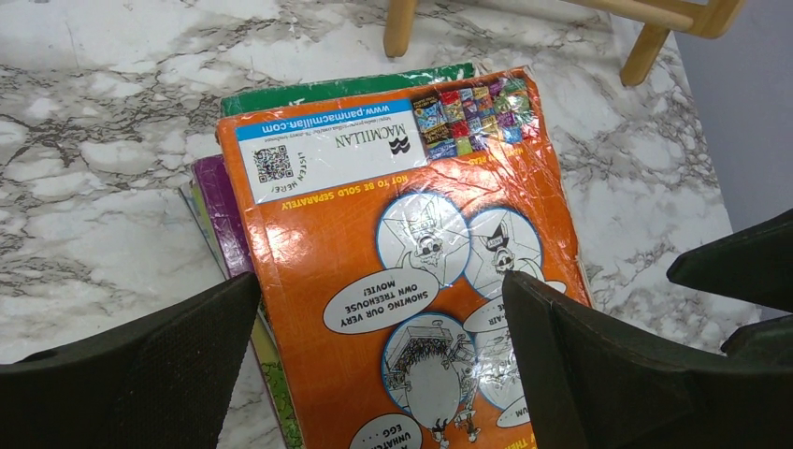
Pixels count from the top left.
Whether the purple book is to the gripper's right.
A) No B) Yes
A)
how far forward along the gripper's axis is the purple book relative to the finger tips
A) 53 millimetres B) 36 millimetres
A)
